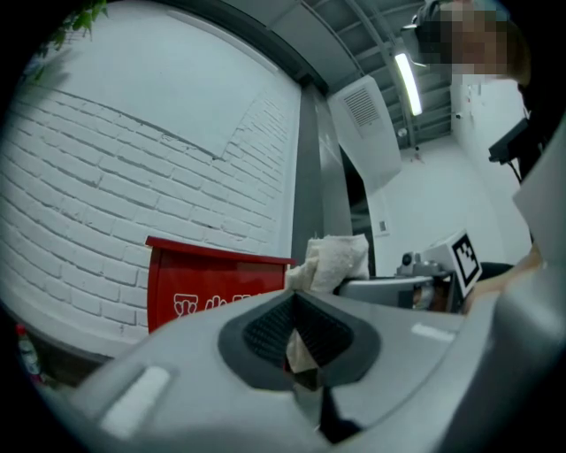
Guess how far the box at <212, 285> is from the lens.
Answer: 0.229 m
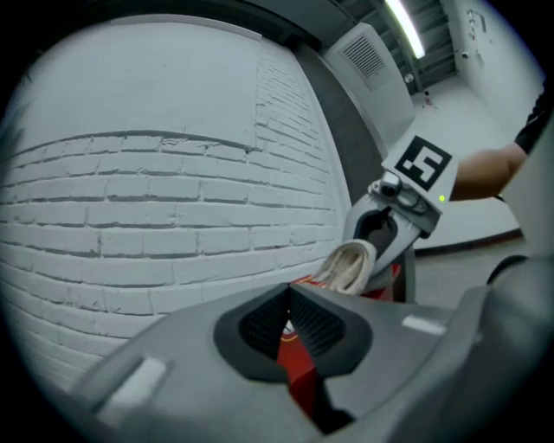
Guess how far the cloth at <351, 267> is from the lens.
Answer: 0.119 m
